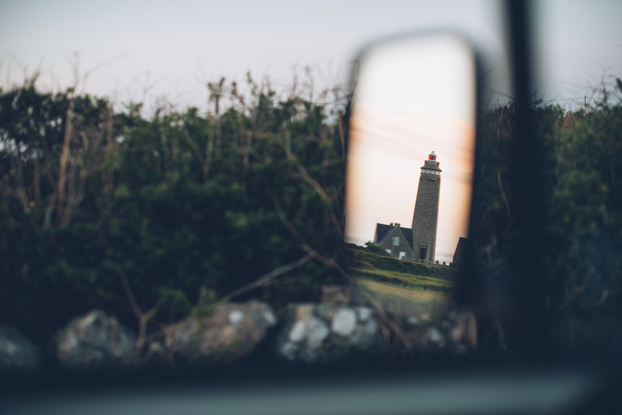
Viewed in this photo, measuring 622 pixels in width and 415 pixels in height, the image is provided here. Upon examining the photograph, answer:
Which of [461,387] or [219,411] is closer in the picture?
[219,411]

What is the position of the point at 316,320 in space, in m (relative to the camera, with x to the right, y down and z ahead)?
(0.06, 1.15, 4.32)

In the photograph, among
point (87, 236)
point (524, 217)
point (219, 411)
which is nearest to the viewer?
point (219, 411)

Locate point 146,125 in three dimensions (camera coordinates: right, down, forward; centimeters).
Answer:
(-180, -89, 460)

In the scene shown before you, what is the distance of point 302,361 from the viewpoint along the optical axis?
4215 mm

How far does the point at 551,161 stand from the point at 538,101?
0.90 m

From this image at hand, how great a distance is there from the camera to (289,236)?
180 inches

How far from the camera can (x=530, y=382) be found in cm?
450

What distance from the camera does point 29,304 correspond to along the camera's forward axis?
3955mm

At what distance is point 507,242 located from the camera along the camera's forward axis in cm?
497

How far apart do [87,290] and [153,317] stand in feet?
2.17

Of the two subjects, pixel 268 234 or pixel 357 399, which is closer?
pixel 357 399

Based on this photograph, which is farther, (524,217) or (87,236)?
(524,217)

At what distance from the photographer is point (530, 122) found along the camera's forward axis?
5285 mm

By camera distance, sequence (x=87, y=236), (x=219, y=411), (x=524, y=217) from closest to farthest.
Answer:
(x=219, y=411) → (x=87, y=236) → (x=524, y=217)

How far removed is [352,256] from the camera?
4816 mm

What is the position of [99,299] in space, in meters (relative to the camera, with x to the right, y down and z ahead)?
(-2.01, 0.87, 4.00)

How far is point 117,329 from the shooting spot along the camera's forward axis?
393cm

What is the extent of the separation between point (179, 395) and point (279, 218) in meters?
1.94

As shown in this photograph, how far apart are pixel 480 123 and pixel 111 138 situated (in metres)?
4.38

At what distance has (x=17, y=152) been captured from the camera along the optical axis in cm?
454

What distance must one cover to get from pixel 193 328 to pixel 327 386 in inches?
55.1

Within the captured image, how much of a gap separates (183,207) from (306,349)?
75.2 inches
